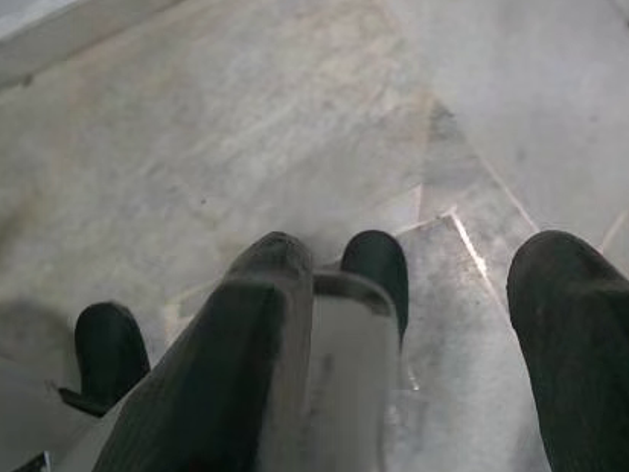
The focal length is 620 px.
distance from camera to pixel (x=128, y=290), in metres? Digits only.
0.678
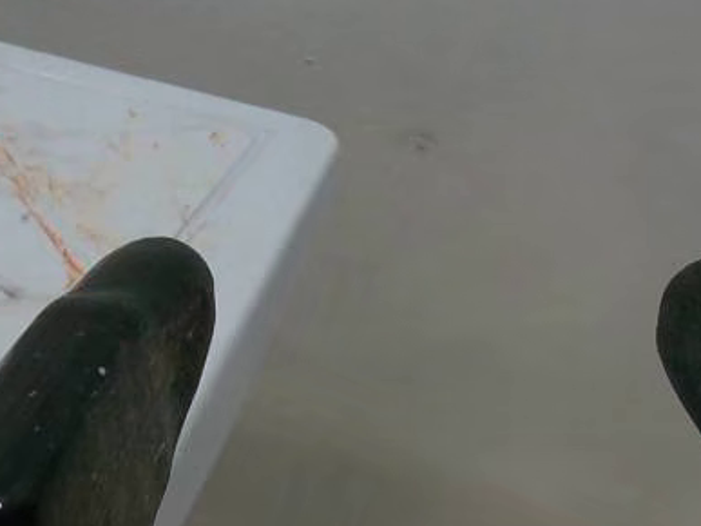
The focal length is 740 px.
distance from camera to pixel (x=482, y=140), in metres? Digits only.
0.468
